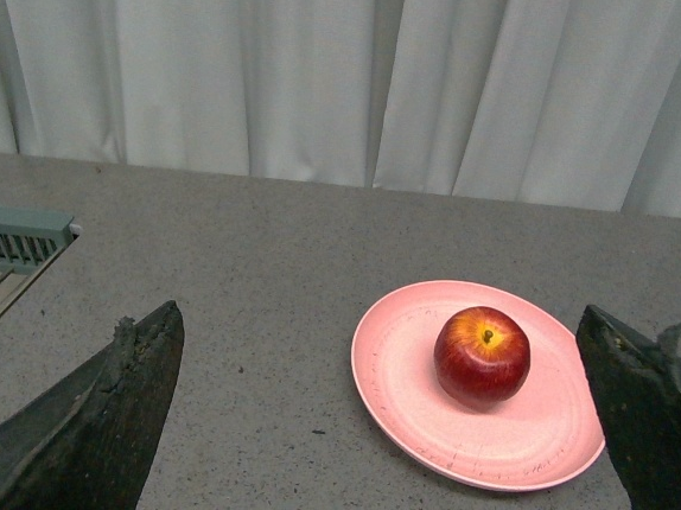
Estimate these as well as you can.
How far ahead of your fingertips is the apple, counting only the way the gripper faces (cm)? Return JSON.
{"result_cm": 20.4}
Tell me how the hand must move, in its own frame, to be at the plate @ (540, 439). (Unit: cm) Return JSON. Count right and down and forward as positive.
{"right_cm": 16.3, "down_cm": 27.8, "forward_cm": 17.3}
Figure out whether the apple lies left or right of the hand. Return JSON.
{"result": "right"}
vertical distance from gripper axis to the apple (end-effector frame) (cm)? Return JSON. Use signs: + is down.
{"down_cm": 20.7}
